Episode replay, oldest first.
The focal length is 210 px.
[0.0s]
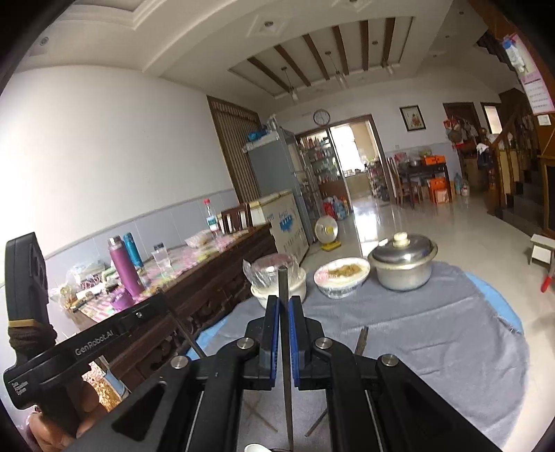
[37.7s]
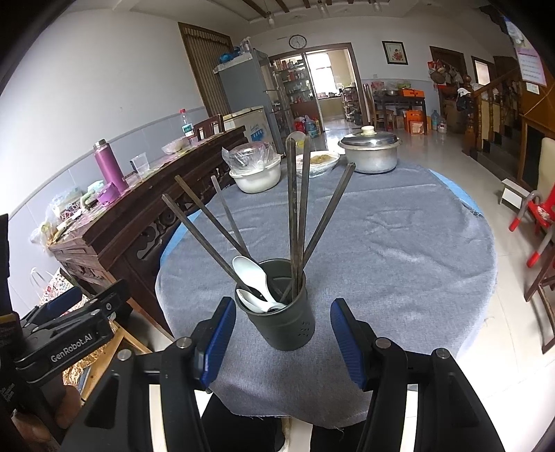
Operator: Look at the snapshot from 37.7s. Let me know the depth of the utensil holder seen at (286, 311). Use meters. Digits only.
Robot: 0.20
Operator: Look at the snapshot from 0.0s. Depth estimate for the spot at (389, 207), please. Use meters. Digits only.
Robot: 3.93
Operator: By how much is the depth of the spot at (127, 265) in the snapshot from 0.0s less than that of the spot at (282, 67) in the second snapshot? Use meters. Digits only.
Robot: 2.94
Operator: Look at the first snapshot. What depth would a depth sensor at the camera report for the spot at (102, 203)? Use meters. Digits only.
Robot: 1.09
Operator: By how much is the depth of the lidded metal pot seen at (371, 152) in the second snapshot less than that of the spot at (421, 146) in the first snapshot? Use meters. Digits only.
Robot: 2.93
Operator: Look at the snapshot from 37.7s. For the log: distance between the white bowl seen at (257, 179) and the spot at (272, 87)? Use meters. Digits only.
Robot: 3.13
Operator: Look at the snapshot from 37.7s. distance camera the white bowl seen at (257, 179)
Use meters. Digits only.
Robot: 0.65
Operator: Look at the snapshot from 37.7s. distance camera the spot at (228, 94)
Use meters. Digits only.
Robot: 2.52
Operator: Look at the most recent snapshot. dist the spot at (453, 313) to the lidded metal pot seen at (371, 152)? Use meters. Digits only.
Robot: 0.50
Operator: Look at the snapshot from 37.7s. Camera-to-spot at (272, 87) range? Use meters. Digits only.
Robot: 2.75
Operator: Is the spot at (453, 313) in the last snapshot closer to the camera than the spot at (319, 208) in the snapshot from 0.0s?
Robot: yes
